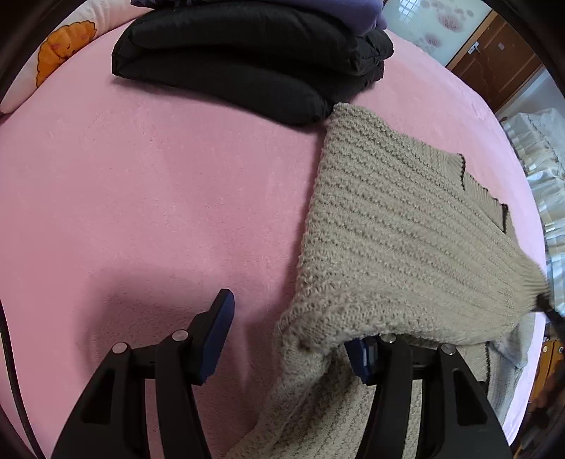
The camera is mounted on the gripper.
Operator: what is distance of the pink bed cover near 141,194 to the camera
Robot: About 12.6 centimeters.
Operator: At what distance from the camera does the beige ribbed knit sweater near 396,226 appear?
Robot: Close to 14.1 centimeters.
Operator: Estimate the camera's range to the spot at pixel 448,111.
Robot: 31.2 centimeters or so.
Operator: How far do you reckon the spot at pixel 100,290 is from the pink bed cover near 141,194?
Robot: Estimated: 7.2 centimeters.
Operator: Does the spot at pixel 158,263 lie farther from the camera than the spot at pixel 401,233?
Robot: No.
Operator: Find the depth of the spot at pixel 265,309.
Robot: 12.7 centimeters.
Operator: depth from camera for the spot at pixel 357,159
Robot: 15.0 centimeters or so.
